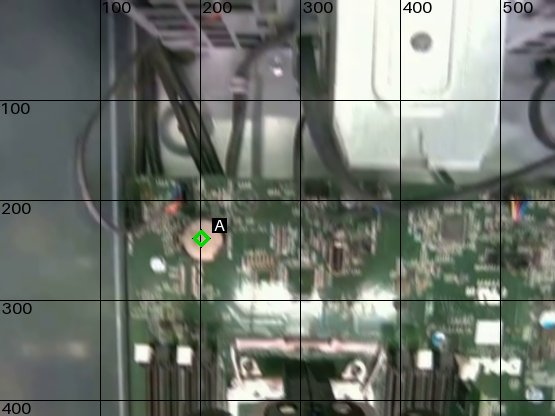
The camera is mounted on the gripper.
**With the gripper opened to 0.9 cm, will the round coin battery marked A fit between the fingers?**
no

